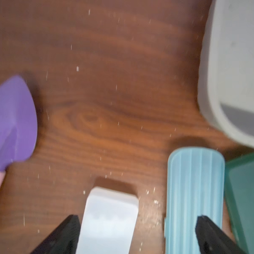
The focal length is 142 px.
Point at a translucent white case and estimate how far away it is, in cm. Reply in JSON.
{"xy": [110, 220], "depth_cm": 18.6}
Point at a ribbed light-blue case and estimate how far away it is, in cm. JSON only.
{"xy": [195, 197], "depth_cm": 19.6}
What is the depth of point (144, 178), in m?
0.209
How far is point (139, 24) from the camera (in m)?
0.201
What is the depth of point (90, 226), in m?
0.184
